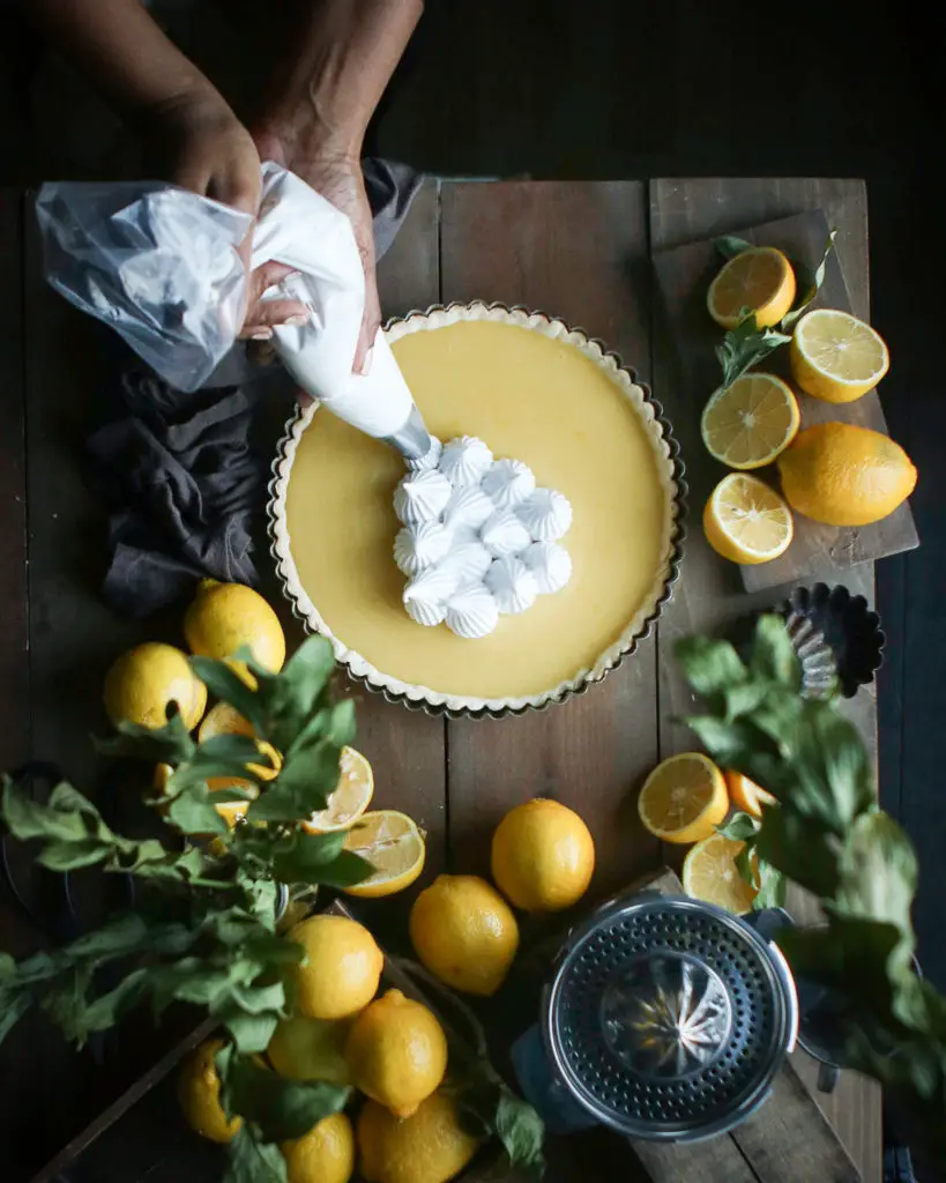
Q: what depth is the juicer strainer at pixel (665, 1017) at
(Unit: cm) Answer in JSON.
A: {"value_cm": 86.8}
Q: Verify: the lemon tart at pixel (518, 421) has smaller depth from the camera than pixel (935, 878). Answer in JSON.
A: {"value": true}
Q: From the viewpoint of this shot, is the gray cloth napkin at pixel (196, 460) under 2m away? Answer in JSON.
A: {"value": true}
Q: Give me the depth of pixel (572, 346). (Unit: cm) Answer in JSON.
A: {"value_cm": 104.4}
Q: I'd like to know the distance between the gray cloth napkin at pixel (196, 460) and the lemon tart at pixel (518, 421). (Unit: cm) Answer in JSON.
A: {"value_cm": 21.4}
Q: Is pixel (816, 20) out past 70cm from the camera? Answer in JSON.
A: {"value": true}
